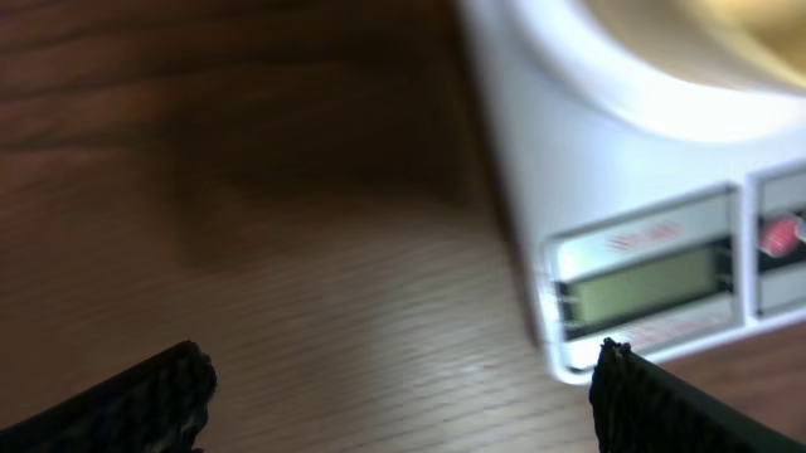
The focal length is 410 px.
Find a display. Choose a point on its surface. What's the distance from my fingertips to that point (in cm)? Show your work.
Where the fingertips would meet: pixel (401, 371), depth ≈ 9.5 cm
Display: pixel (673, 278), depth ≈ 14.4 cm
Ahead = object depth - fingertip depth = 14.4 - 9.5 = 4.9 cm
Right of the fingertips ≈ 9.6 cm
Down from the fingertips ≈ -1.5 cm
Total distance = √(ahead² + right² + down²) = √(4.9² + 9.6² + (-1.5)²) = 10.9 cm
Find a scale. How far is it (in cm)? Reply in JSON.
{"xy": [650, 161], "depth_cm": 13.2}
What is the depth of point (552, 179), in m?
0.13
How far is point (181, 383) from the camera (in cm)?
8.8
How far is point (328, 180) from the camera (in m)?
0.15
